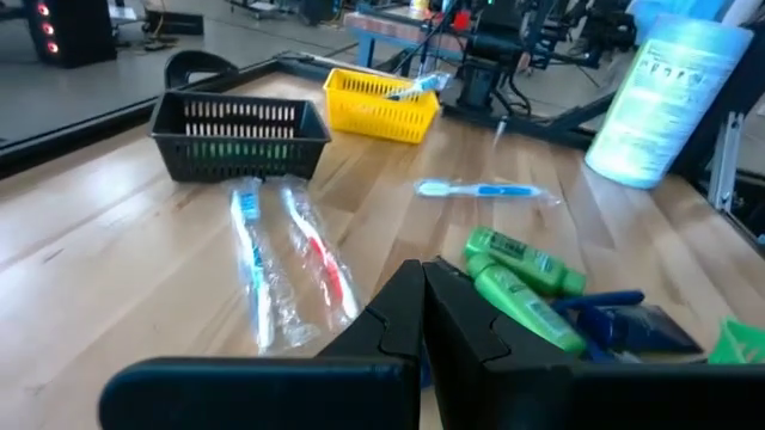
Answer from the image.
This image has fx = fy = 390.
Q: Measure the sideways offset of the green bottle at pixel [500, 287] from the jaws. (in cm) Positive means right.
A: 7.2
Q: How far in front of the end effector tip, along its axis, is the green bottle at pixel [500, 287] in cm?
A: 14.8
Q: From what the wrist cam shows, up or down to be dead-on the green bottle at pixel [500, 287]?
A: down
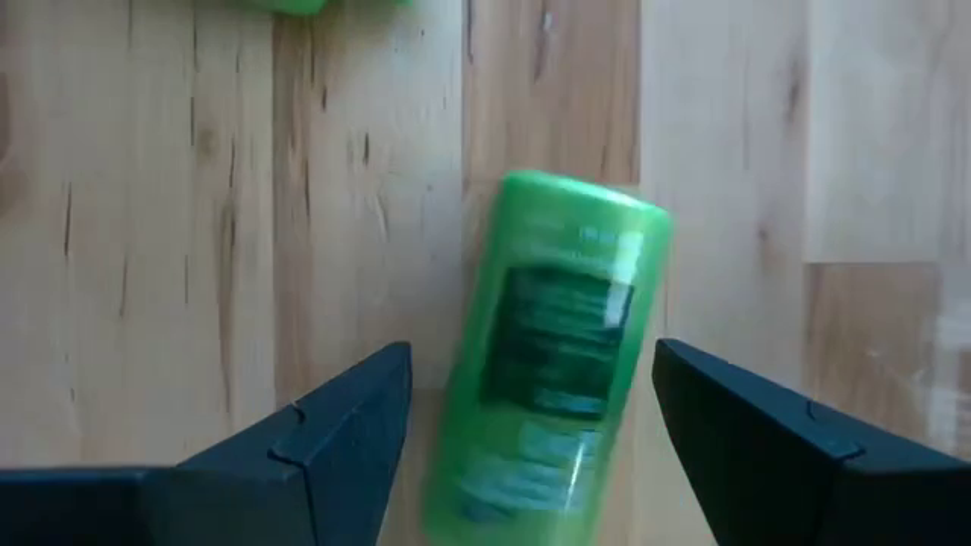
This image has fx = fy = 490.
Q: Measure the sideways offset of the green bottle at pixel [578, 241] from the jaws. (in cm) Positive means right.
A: 0.5
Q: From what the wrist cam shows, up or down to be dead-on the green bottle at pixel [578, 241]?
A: up
